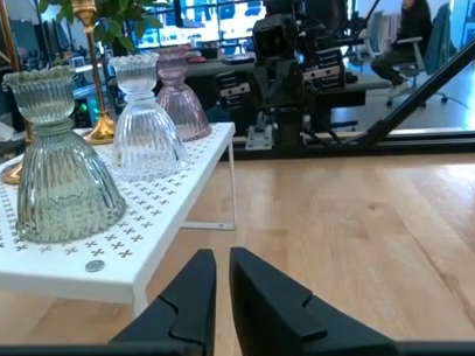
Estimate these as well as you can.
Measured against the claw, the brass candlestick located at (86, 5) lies left.
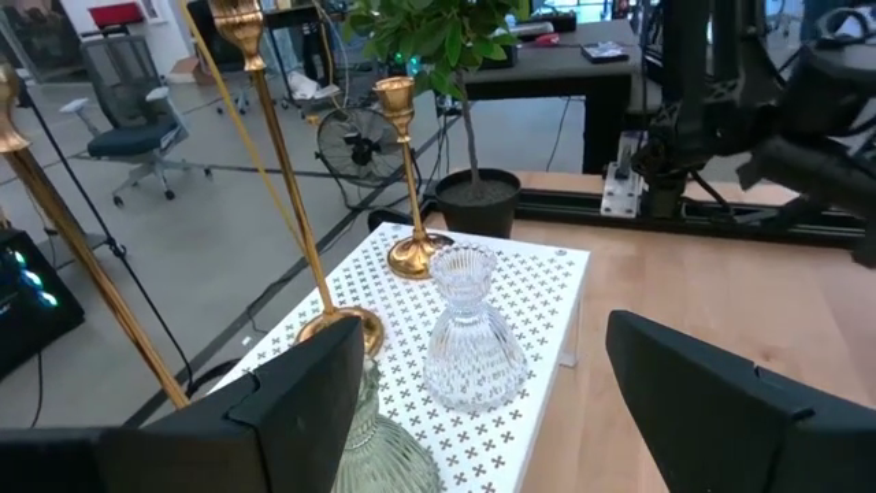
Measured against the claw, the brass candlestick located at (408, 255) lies left.
